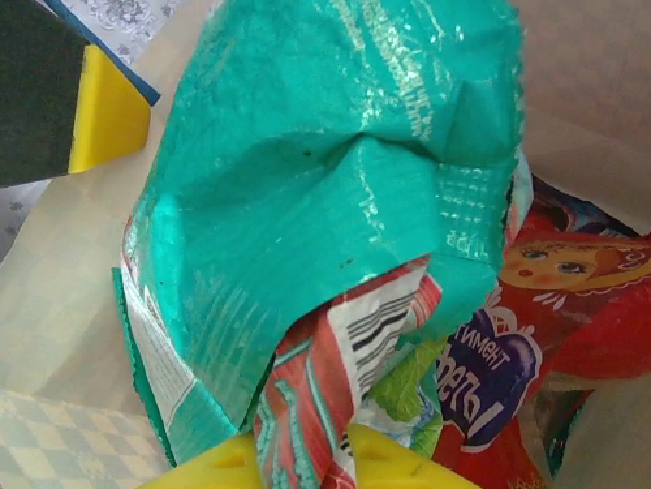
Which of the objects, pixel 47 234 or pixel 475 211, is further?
pixel 47 234

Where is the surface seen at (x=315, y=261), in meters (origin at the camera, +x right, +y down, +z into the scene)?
(-0.001, 0.002, 0.066)

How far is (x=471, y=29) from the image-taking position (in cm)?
6.7

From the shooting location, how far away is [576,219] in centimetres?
34.6

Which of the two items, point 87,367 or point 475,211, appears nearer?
point 475,211

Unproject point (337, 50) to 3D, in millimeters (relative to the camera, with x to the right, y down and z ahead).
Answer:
(1, -25, 66)

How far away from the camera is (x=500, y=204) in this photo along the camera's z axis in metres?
0.076

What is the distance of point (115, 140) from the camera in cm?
15.0

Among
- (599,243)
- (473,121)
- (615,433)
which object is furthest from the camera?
(615,433)

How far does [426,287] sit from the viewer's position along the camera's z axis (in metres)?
0.072

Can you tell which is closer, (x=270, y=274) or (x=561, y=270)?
(x=270, y=274)

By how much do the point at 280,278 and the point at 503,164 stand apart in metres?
0.035

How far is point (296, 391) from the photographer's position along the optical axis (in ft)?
0.214

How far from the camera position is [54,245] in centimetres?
15.8

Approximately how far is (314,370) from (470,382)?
150 mm

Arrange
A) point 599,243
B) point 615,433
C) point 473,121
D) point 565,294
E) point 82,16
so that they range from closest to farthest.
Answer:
point 473,121, point 565,294, point 599,243, point 615,433, point 82,16

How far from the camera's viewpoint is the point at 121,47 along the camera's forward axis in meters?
0.514

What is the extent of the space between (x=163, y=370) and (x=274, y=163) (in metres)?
0.071

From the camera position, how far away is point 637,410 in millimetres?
316

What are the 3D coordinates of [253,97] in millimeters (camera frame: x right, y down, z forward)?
(-10, -20, 70)

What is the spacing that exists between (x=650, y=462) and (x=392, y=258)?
324 mm

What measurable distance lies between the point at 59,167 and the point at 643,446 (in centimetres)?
34.3
